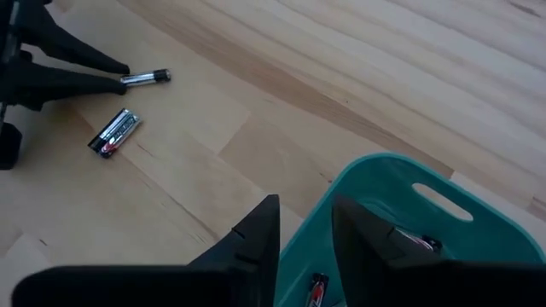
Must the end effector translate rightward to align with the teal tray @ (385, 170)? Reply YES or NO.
YES.
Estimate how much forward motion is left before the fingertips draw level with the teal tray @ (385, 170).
Along the tool axis, the teal tray @ (385, 170) sits beyond the tool tip by 1.9 inches.
